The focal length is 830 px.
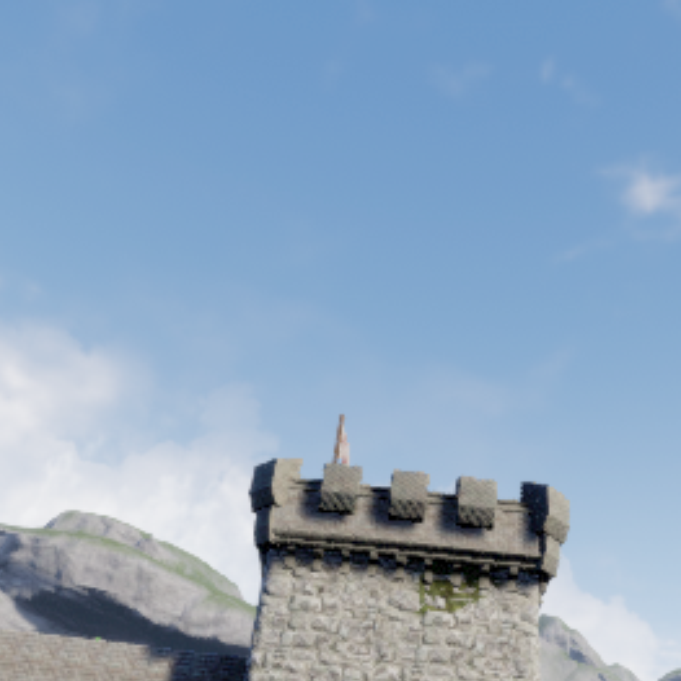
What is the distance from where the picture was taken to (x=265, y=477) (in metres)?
31.1

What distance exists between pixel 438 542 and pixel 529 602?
12.4 ft

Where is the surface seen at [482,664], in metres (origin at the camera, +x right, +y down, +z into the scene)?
(4.89, 11.19, 27.38)

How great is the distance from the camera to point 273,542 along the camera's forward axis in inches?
1174

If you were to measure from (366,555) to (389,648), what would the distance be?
3451mm

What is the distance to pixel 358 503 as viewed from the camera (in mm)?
30569

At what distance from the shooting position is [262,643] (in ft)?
91.8

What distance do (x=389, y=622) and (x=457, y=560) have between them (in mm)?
3257

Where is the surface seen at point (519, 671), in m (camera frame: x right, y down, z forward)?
(6.09, 11.40, 27.20)

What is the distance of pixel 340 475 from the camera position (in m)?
30.7

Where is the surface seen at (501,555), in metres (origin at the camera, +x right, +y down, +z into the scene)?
(5.84, 7.96, 29.21)

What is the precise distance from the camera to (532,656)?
1083 inches

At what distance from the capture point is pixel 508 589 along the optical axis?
2875 cm

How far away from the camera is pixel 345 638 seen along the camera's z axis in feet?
92.0

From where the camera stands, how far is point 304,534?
29870 mm
